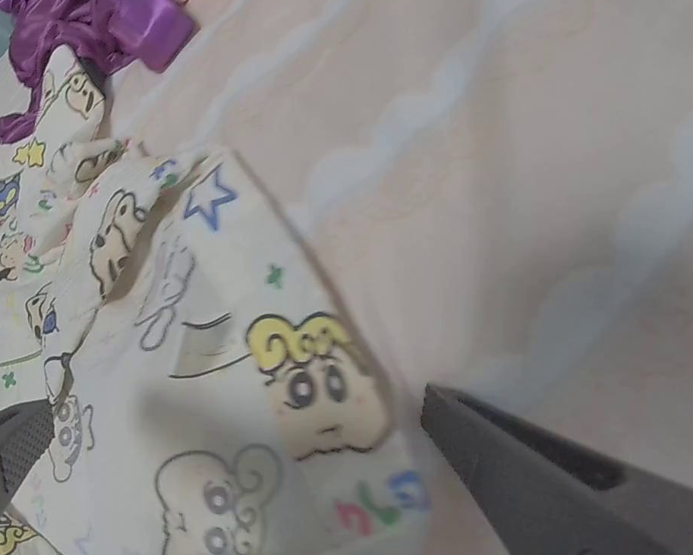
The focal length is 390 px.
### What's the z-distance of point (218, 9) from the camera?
0.201 m

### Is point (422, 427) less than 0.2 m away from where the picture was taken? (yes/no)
yes

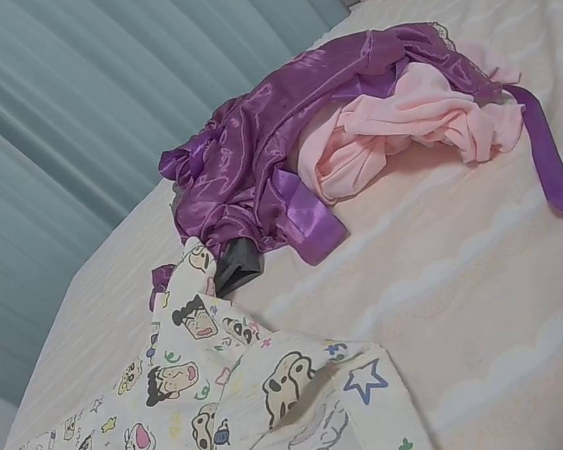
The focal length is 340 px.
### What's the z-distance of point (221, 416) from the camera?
0.201 m

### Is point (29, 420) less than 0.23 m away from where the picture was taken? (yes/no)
no

